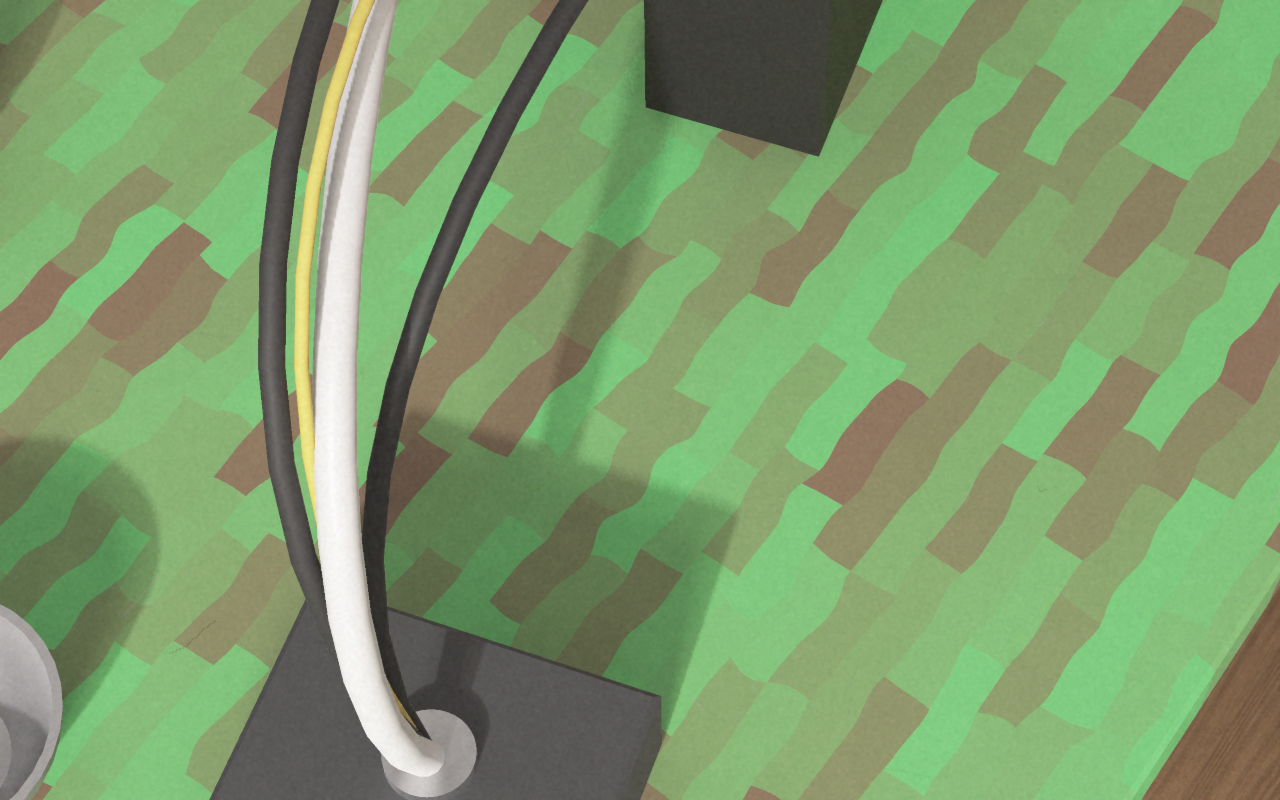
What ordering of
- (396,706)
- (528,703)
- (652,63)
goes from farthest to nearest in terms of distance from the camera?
(652,63) > (528,703) > (396,706)

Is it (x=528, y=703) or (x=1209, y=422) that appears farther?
(x=1209, y=422)

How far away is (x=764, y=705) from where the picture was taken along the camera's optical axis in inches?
31.75

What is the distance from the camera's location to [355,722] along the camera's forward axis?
764 millimetres

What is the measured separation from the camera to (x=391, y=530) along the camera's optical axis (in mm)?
839

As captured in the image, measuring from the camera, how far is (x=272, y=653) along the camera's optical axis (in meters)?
0.817

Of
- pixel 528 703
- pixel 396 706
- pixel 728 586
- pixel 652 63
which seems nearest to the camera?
pixel 396 706

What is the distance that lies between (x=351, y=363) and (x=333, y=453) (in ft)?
0.073

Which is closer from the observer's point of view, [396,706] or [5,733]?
[396,706]

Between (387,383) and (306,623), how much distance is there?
12.4 centimetres

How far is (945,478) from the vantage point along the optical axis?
2.779 ft

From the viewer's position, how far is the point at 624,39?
94.1 cm

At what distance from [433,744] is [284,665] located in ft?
0.188

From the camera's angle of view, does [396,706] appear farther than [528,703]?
No

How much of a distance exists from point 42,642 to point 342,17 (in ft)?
0.895

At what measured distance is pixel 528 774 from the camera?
0.755m

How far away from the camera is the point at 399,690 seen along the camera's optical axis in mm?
729

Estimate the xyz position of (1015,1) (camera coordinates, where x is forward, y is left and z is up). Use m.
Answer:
(0.948, -0.134, 0.142)

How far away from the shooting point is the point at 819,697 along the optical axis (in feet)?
2.650

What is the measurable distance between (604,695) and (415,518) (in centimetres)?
10.7

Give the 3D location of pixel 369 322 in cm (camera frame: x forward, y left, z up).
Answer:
(88.0, 8.9, 2.6)

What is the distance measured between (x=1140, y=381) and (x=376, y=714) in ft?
0.990

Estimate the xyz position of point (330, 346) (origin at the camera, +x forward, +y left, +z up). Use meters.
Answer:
(0.640, 0.074, 0.013)
